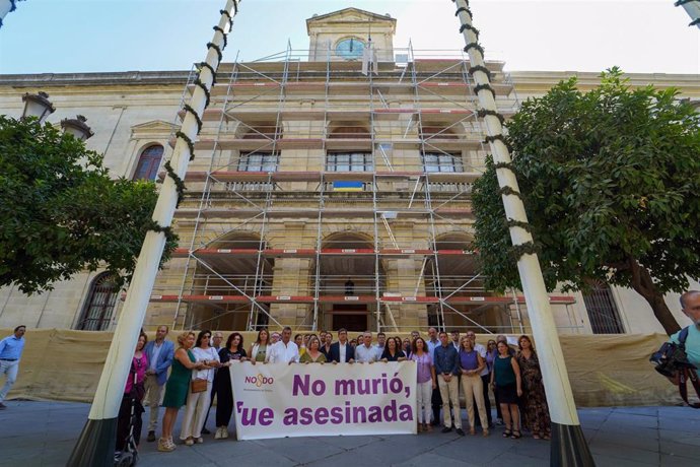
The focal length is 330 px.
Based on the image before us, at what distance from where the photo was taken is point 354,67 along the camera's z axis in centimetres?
1606

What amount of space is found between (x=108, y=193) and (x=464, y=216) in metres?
10.3

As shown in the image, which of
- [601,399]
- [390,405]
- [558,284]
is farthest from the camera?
[558,284]

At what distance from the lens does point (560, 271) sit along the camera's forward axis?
594 centimetres

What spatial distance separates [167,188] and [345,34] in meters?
18.5

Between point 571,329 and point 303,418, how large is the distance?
10530 mm

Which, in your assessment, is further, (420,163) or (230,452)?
(420,163)

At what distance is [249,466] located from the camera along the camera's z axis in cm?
373

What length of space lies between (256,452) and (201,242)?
9.19 meters

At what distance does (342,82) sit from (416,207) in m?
7.10

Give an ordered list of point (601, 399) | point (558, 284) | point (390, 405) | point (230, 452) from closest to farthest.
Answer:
1. point (230, 452)
2. point (390, 405)
3. point (601, 399)
4. point (558, 284)

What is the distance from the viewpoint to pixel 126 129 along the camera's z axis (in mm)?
15789

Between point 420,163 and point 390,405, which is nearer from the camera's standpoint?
point 390,405

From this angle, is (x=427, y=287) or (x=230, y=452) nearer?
(x=230, y=452)

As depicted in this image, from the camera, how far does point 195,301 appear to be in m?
10.3

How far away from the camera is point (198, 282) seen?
12.4 metres

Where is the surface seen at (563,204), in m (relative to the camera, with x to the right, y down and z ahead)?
(3.64, -0.49, 5.68)

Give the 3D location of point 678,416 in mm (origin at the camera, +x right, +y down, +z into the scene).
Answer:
(6556, 3658, 6652)

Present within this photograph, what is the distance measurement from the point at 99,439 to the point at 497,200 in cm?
648

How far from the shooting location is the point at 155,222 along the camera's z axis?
3.36 metres

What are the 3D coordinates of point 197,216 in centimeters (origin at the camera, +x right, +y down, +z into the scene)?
(-540, -59, 1179)

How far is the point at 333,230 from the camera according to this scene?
1229cm

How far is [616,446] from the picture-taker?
15.1 ft
